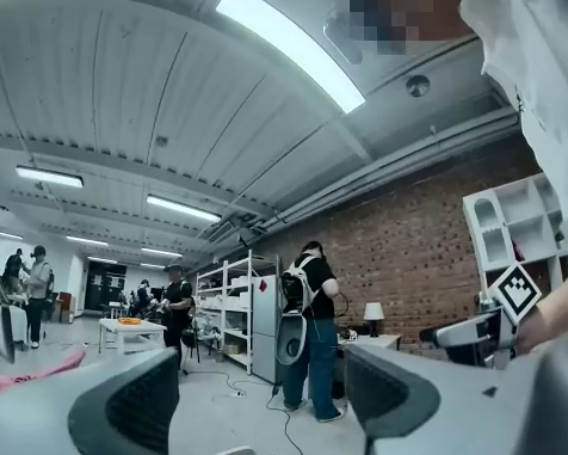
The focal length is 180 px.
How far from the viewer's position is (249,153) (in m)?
2.267

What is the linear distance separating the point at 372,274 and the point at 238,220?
2.717 meters

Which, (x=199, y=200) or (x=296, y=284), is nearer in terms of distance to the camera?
(x=296, y=284)

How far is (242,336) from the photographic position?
249.1 centimetres

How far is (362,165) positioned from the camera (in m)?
2.502

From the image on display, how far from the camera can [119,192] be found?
255.5 centimetres

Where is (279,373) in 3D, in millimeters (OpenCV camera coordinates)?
(-13, 1912, 1907)

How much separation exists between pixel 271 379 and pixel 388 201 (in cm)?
279.2

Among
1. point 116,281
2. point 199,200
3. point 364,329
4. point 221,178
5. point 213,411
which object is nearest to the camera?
point 213,411

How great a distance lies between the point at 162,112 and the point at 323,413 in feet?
10.991

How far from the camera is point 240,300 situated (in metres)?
2.878

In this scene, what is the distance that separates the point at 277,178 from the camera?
2.758 meters

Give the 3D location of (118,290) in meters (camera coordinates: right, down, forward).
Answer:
(-5.035, 1.756, 3.934)

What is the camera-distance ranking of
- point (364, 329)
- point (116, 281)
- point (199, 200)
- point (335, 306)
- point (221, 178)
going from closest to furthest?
point (364, 329) → point (335, 306) → point (221, 178) → point (199, 200) → point (116, 281)

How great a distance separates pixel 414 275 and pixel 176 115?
10.014 feet

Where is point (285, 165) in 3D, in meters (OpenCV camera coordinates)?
(0.033, -0.871, 2.518)

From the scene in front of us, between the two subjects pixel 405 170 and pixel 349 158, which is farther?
pixel 349 158

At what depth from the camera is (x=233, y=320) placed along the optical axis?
3.284m

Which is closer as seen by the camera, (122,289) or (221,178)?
(221,178)

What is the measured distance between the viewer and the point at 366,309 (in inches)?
69.78

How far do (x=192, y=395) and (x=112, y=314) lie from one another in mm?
4778

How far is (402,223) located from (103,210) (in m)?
5.415

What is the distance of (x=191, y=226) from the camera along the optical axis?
4095 millimetres
